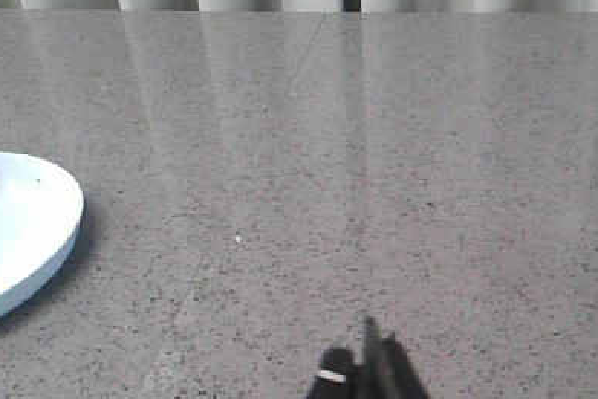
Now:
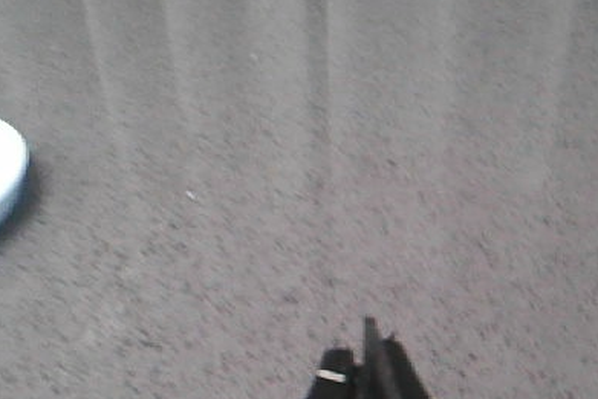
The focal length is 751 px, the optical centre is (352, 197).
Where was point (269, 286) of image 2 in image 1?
[317, 335]
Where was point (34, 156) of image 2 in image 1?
[88, 200]
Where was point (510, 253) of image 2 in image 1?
[550, 300]
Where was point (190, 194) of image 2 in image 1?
[237, 238]
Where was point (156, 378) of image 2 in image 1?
out of view
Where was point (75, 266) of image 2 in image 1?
[132, 314]
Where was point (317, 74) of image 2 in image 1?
[356, 111]
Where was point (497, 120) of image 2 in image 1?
[534, 159]
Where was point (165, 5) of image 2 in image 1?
[207, 40]
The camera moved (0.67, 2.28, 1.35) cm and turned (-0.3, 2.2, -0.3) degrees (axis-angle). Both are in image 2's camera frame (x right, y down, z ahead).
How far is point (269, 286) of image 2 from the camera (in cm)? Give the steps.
Match in image 1: (317, 335)
Lens distortion: small
Corrected for the turn = (317, 335) rotated by (0.3, -2.2, 0.3) degrees = (287, 331)
Parallax in y = 331 − 286 = 45 px
Pixels from centre = 331 − 197 = 134 px
Depth = (focal length × move down − pixels from centre × move ahead) ÷ parallax = (751 × 2.28 − 134 × 1.35) ÷ 45 = (1712.28 − 180.9) ÷ 45 = 1531.38 ÷ 45 = 34.0 cm
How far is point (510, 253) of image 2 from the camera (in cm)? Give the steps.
Match in image 1: (550, 300)
Lens distortion: small
Corrected for the turn = (550, 300) rotated by (0.3, -2.2, 0.3) degrees = (519, 296)
Parallax in y = 296 − 253 = 43 px
Pixels from centre = 296 − 197 = 99 px
Depth = (focal length × move down − pixels from centre × move ahead) ÷ parallax = (751 × 2.28 − 99 × 1.35) ÷ 43 = (1712.28 − 133.65) ÷ 43 = 1578.63 ÷ 43 = 36.7 cm
